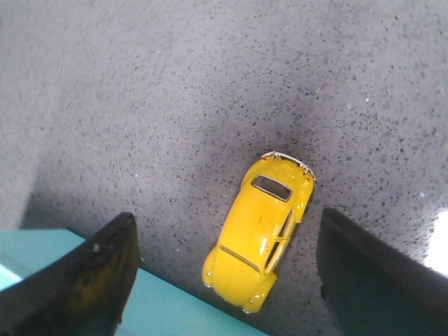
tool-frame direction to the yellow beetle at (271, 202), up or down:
Down.
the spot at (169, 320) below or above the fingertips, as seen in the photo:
Below.
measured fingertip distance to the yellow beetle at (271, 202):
4.0 inches.
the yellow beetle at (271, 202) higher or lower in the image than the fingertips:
Higher.
